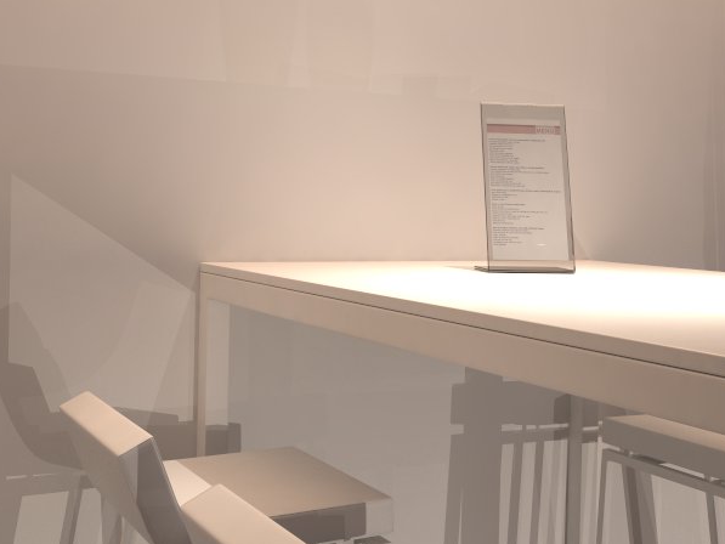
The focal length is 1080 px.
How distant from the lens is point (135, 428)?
1.60 metres

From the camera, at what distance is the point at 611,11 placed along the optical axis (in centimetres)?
263

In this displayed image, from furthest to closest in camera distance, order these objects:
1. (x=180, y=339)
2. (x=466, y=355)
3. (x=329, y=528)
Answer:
1. (x=180, y=339)
2. (x=329, y=528)
3. (x=466, y=355)

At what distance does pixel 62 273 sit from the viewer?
206cm

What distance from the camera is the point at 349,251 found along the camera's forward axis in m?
2.34

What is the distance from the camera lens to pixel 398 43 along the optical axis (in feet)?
7.75

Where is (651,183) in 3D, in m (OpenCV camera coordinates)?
(0.73, -0.22, 2.72)

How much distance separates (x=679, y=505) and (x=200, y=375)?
1.38m

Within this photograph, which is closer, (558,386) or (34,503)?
(558,386)

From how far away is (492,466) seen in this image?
255 centimetres

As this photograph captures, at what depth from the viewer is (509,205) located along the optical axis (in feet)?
6.81

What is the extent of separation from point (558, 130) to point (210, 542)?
1.23 meters

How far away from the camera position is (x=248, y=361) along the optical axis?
2248 mm

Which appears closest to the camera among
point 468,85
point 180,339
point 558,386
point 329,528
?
point 558,386

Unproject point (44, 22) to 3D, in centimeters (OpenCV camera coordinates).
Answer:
(-60, -47, 201)

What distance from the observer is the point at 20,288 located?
2.03 m

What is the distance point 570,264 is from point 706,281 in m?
0.26

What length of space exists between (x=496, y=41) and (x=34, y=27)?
3.42ft

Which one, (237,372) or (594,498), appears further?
(594,498)

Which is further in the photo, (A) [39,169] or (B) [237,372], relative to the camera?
(B) [237,372]

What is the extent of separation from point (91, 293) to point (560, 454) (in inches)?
47.8

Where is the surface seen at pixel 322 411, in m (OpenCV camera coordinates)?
(-0.09, 0.30, 2.33)

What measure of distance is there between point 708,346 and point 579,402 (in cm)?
164
